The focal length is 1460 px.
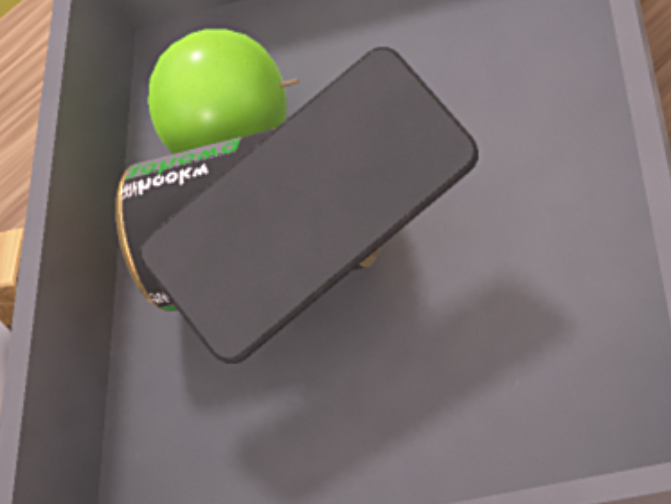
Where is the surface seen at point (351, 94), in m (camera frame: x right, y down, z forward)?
(0.007, -0.070, 0.651)

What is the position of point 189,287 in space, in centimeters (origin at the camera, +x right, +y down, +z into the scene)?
(-6.4, 1.5, 64.7)

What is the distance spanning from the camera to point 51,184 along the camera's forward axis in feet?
2.338

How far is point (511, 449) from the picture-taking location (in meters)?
0.626

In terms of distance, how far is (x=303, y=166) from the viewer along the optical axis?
649 millimetres

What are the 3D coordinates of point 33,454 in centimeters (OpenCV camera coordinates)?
(-13.1, 8.8, 63.7)

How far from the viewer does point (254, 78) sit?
726mm

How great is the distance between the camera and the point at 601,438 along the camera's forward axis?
2.013 ft

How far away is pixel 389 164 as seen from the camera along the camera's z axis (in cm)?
64.2

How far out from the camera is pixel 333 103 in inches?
25.67

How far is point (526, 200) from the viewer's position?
69.8cm

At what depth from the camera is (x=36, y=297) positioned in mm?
672
